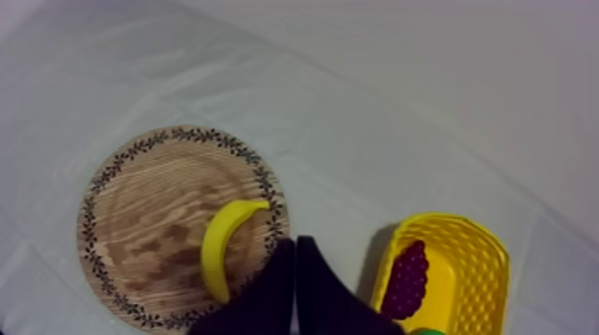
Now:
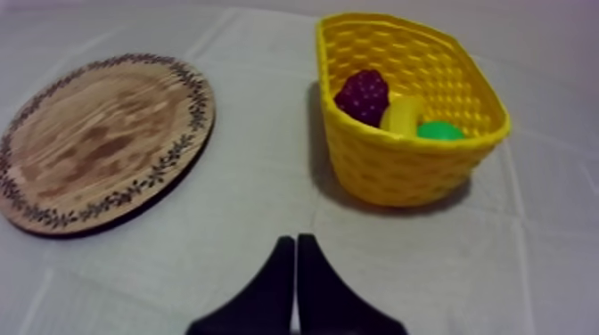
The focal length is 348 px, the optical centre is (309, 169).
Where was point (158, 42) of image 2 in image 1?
[248, 112]
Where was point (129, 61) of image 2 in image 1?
[215, 141]
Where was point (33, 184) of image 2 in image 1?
[120, 270]
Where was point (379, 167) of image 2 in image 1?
out of view
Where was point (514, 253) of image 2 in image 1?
out of view
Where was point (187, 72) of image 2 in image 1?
[270, 186]
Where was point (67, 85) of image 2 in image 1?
[149, 150]
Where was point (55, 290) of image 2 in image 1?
out of view
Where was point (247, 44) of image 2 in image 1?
[335, 149]
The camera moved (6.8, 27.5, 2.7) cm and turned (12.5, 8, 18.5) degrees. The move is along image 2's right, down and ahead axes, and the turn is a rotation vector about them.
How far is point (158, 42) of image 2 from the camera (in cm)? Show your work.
Same point in image 1: (248, 112)
Lens distortion: too large to triangulate
Estimated depth: about 49.1 cm
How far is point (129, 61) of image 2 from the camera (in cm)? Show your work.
Same point in image 1: (215, 141)
Lens distortion: too large to triangulate
Estimated depth: about 43.9 cm
